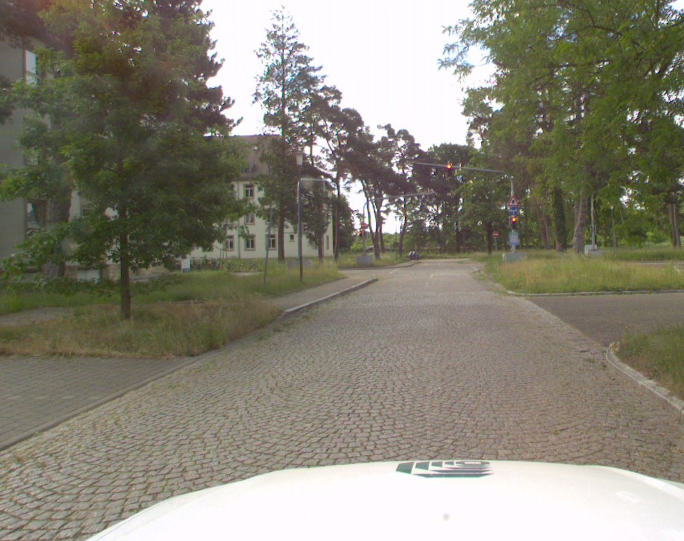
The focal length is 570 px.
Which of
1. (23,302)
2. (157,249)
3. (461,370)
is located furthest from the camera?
(23,302)

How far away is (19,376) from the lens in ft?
28.5

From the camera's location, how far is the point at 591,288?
17.7 metres

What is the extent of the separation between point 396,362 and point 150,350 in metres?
4.48

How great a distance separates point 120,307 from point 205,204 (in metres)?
4.45

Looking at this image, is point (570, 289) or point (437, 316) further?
point (570, 289)

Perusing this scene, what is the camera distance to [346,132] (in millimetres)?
55628

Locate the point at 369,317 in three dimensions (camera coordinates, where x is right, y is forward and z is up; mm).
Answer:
(733, 13000, -1043)

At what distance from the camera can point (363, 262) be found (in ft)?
182

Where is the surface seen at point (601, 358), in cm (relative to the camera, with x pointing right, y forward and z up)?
(375, 778, -125)

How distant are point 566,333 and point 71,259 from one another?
10566mm

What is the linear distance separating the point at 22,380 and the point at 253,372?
304cm

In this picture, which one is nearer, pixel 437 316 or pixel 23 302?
pixel 437 316

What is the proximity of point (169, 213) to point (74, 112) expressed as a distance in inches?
91.2

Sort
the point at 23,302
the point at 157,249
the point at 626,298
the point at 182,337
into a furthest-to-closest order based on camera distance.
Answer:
the point at 23,302, the point at 626,298, the point at 157,249, the point at 182,337

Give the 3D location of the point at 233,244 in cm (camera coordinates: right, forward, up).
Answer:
(-1394, 8244, 367)

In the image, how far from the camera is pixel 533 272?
21.0m

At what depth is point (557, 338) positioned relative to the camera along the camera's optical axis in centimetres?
943

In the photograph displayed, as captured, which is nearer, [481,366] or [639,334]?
[481,366]

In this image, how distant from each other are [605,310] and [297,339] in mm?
7202

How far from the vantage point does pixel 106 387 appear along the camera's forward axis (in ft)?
25.8

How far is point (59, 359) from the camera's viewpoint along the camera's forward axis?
9.99 m

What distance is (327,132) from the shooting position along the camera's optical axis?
62.3 m
